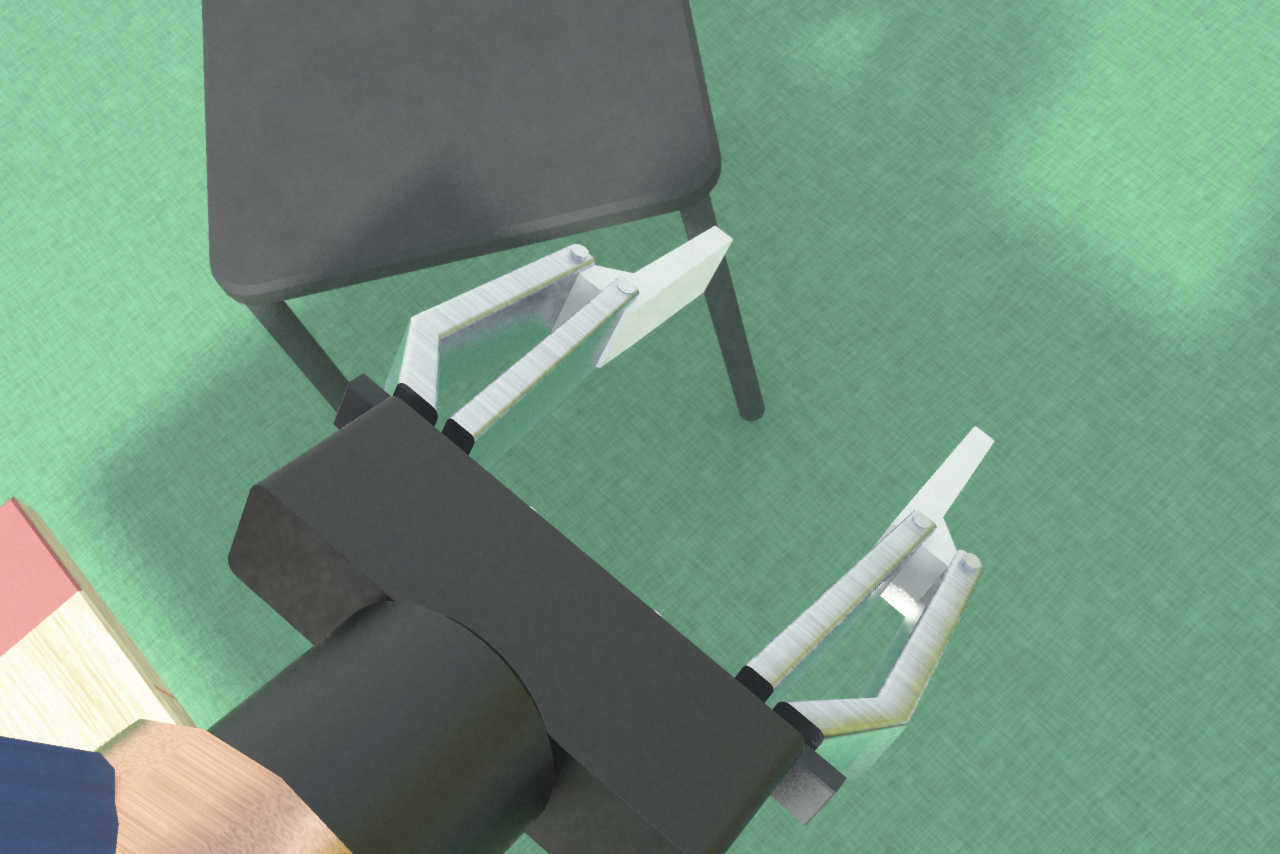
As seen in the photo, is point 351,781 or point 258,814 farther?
point 351,781

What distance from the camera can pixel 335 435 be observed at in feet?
1.05

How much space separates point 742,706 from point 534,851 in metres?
1.27

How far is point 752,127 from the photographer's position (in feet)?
6.00

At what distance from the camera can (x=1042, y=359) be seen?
1.64 meters

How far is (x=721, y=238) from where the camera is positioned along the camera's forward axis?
424 millimetres

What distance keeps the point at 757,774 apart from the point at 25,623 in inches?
24.45

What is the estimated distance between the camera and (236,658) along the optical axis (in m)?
1.67

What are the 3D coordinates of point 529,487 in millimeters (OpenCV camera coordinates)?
(-119, 65, 1688)

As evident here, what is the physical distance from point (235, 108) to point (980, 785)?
3.025ft

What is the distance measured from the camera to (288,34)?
1404 mm

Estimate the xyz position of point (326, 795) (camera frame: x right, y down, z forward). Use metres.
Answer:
(-0.050, 0.059, 0.250)

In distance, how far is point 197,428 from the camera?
179.5cm

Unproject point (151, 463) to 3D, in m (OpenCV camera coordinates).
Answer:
(-0.558, 0.042, 1.787)

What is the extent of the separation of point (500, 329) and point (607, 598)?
8.8 cm

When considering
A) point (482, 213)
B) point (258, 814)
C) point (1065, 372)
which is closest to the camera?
point (258, 814)

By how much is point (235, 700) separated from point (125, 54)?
912 millimetres

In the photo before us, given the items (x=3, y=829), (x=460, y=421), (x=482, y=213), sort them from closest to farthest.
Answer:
1. (x=3, y=829)
2. (x=460, y=421)
3. (x=482, y=213)

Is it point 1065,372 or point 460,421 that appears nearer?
point 460,421

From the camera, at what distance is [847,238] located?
5.719 ft

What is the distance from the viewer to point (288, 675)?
10.82 inches

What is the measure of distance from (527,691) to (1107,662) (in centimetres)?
131.5

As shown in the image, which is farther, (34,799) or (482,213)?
(482,213)
